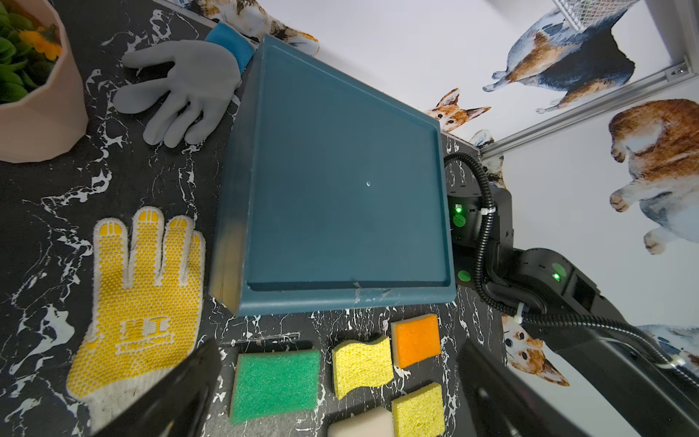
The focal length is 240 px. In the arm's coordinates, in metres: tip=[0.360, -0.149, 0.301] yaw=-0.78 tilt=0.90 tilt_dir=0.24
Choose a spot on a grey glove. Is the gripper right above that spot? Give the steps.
Grey glove: pixel (181, 90)
Going straight down, the gripper lands at: (224, 303)
Gap right in the image ≈ -0.084 m
Gap up in the image ≈ 0.259 m
Image right, in the arm's axes = (cos(yaw), sin(yaw)) = (cos(-0.78), sin(-0.78)) = (0.711, -0.703)
Image up, in the arm's axes = (-sin(yaw), cos(yaw)) = (0.703, 0.711)
Move = gap right * image right + gap up * image up = -0.084 * (0.711, -0.703) + 0.259 * (0.703, 0.711) = (0.122, 0.243) m
Target = tip + move = (0.360, -0.149) + (0.122, 0.243) = (0.482, 0.094) m
Distance to move = sqrt(0.122^2 + 0.243^2) = 0.272 m
Lined up (within 0.02 m)? 0.272 >= 0.02, so no
